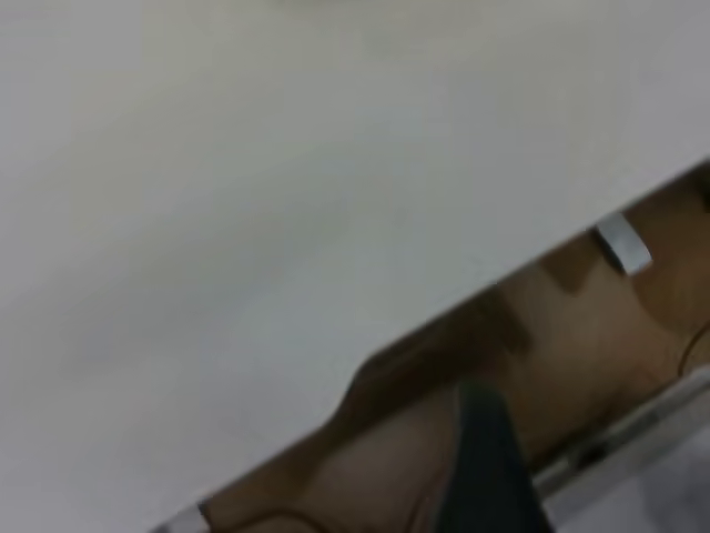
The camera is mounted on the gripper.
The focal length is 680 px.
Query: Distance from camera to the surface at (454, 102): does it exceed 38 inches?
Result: No.
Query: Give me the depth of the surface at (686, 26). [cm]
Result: ~55.4 centimetres.
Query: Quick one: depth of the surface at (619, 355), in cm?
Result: ~107.6 centimetres.
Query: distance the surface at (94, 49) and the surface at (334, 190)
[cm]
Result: ~22.1 centimetres.
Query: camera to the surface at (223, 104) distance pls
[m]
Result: ~0.524 metres.
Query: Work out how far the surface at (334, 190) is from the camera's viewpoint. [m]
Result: ~0.506 metres.
